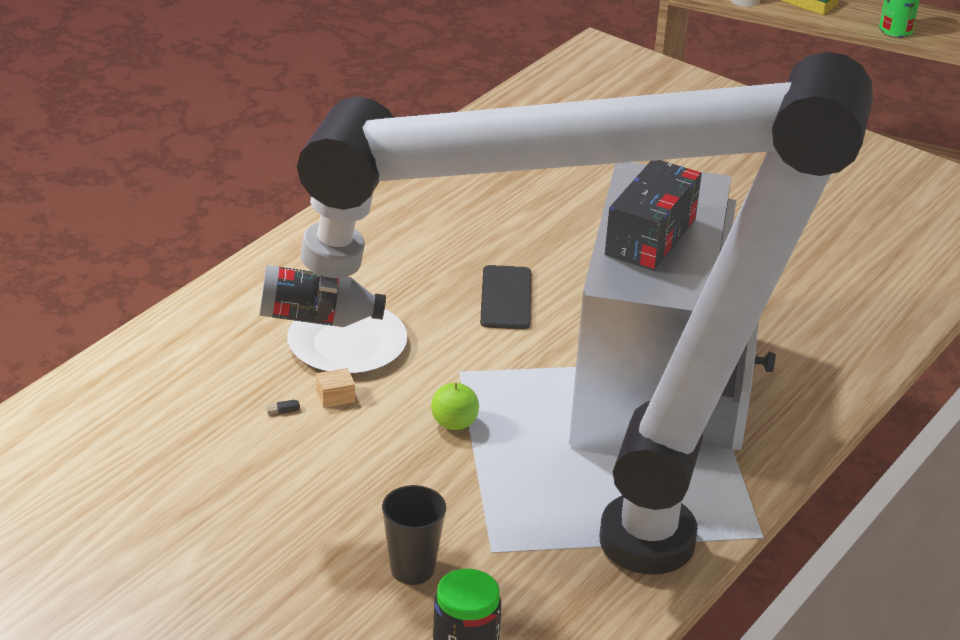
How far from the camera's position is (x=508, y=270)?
266.8cm

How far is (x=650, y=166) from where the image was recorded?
7.635 feet

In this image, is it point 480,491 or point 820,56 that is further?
point 480,491

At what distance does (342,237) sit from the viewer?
6.803 feet

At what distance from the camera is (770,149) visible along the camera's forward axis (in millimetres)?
1849

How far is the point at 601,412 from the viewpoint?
2.321 metres

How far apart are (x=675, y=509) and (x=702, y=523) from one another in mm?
108

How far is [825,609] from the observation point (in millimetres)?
1561

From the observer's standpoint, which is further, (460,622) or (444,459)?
(444,459)

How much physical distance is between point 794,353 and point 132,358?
2.975ft

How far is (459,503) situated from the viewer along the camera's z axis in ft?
7.463

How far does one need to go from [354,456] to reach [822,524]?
1.319 m

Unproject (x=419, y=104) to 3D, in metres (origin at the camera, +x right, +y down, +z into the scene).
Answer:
(-0.149, -0.532, 4.547)

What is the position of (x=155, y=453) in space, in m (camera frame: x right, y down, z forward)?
(-0.410, 0.169, 2.326)

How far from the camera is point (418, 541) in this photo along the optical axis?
6.907ft

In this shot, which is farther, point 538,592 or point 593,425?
point 593,425

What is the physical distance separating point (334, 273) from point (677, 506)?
489mm
